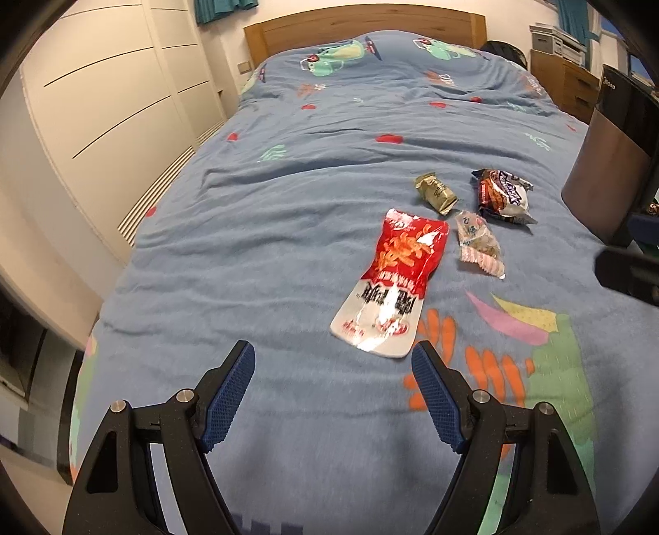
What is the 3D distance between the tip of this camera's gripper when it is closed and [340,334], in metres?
0.051

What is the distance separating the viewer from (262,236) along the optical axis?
0.267 metres

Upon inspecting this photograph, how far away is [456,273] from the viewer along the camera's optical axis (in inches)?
7.64

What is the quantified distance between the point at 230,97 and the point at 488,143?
172.1 centimetres

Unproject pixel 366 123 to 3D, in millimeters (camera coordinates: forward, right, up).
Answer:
(416, 68, 297)

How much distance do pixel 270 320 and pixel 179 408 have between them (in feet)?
0.456

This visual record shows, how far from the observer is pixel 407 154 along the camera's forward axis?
1.033 ft

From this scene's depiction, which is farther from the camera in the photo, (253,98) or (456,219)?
(253,98)

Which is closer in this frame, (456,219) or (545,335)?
(545,335)

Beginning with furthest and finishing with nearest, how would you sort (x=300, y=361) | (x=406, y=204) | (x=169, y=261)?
1. (x=169, y=261)
2. (x=406, y=204)
3. (x=300, y=361)

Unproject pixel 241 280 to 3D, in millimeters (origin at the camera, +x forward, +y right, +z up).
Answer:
(237, -88, -3)

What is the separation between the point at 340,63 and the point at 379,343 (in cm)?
118.4

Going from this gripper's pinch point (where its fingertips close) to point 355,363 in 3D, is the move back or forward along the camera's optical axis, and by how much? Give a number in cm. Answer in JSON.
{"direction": "forward", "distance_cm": 3.8}

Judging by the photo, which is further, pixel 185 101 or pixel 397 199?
pixel 185 101

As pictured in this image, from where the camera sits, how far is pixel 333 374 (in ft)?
0.547

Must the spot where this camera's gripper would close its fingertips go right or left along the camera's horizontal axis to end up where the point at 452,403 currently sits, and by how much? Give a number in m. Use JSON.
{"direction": "right", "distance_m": 0.041}

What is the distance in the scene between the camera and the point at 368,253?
225mm

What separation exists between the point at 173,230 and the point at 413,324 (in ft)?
1.164

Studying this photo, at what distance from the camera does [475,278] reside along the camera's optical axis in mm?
187

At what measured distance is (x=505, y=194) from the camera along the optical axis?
0.206 m

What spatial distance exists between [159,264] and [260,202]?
167 millimetres

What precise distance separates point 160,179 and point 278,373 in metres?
0.999

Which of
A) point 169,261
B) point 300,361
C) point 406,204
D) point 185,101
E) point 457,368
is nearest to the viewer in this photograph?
point 457,368

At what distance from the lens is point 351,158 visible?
1.069 feet

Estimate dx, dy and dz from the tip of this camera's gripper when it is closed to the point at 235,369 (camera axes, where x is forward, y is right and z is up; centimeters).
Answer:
(-4.0, -3.8, -0.2)

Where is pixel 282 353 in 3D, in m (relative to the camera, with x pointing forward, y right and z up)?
(0.184, -0.037, -0.057)

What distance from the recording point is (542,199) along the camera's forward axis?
23.2 cm
